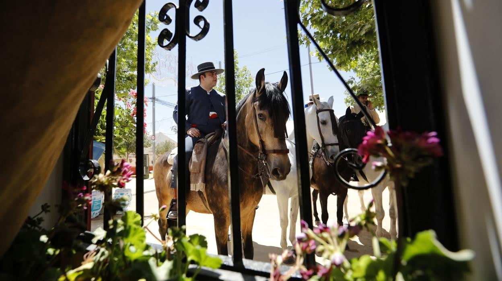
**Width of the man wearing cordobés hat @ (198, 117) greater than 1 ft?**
Yes.

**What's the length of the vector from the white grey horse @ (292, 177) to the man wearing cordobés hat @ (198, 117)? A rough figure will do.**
It comes to 4 ft.

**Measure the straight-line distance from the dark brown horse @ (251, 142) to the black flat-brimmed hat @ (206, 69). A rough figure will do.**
They're about 4 ft apart.

